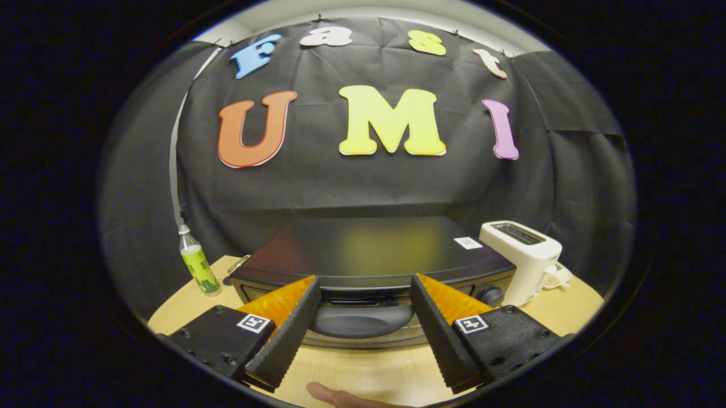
(1) How much farther into the scene does the white sticker located at <468, 242> lie than the square black-and-white marker tag located at <254, 323>? No need to be exact.
Solution: 16 centimetres
(2) Depth of the spot at <453, 120> from the viewer? No need to be exact.
Solution: 53 centimetres
(3) How far is the toaster oven located at <368, 249> from me, looking through this camera? No need to be exact.
Solution: 22 centimetres
(4) In three-dimensional space, how far apart are the white sticker located at <468, 242> and the square black-and-white marker tag located at <254, 323>? No need to be exact.
Solution: 25 centimetres
(5) Camera-to-spot at <494, 243> range? No need to be exact.
Solution: 32 centimetres
